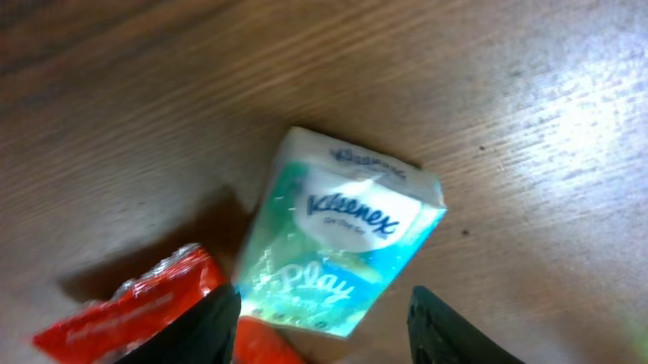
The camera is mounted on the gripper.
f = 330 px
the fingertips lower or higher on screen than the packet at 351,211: lower
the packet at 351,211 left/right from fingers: right 1 cm
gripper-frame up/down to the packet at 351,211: up 2 cm
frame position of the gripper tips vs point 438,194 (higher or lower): lower
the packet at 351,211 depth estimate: 10 cm
